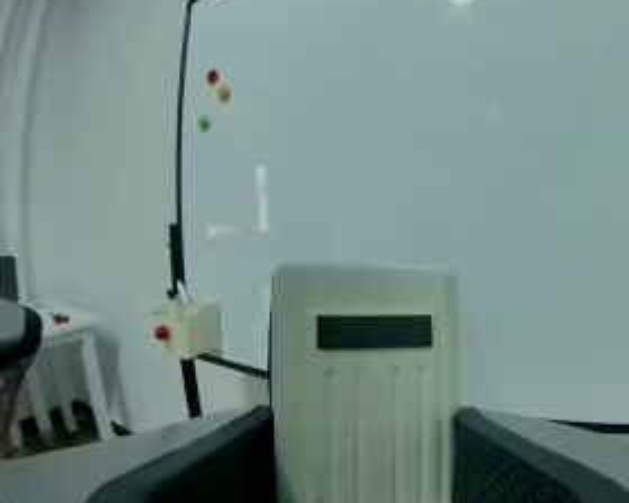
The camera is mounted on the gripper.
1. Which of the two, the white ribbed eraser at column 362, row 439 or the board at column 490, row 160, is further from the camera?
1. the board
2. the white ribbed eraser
1
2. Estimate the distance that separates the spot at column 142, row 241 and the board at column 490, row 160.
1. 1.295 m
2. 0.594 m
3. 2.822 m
1
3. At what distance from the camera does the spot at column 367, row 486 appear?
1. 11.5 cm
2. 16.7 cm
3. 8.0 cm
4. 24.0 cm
3
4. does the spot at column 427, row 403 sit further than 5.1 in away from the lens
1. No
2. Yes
1
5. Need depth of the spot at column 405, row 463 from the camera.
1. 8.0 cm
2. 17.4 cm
1
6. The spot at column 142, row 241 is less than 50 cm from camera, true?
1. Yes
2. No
2
